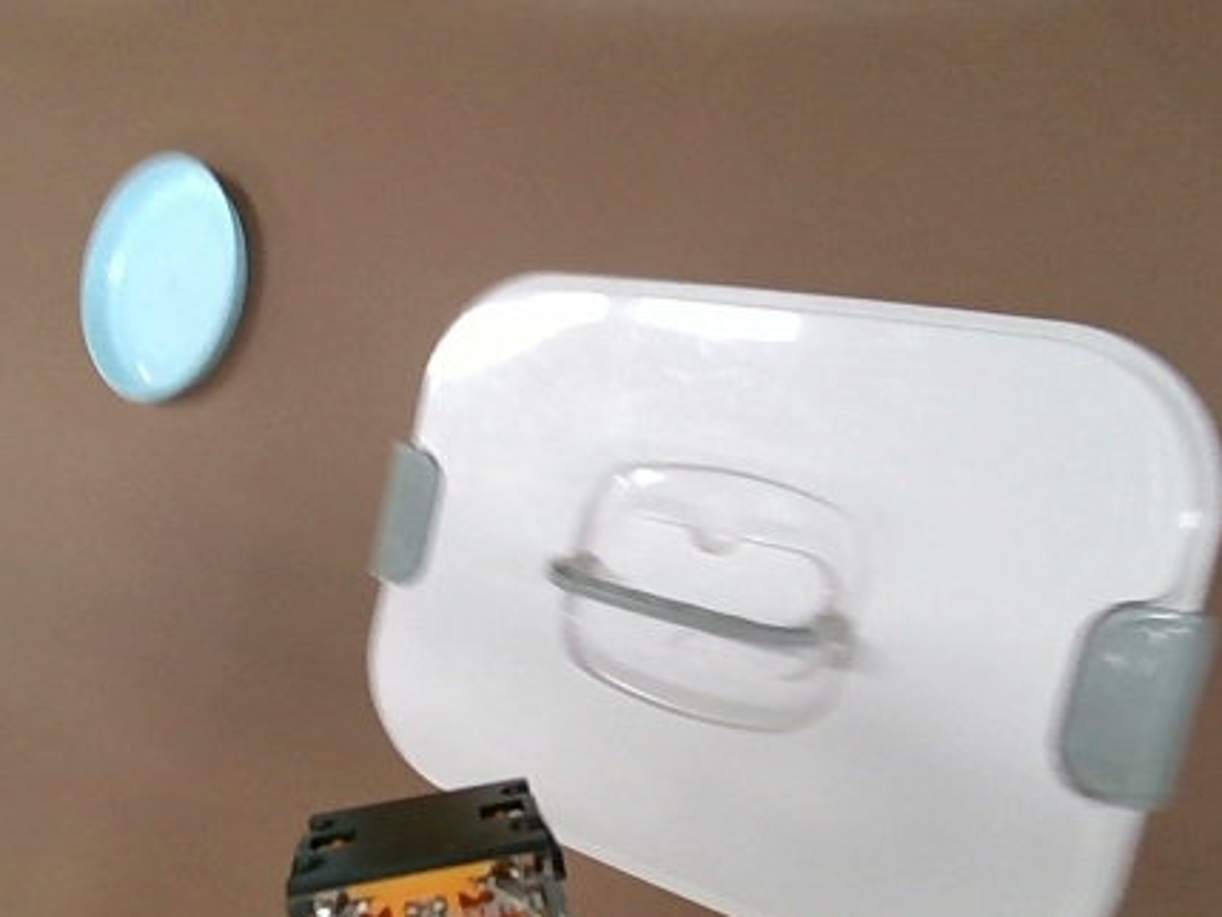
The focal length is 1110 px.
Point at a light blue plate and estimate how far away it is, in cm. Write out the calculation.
Pixel: (166, 243)
Edge pixels: (163, 155), (163, 400)
Apparent size = 400 - 155 = 245 px
True size: about 19.1 cm
Distance from the camera = focal length * true size / apparent size = 1110 * 19.1 / 245 = 86.5 cm
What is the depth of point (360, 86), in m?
0.760
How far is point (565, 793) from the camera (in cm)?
47.0
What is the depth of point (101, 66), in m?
0.932
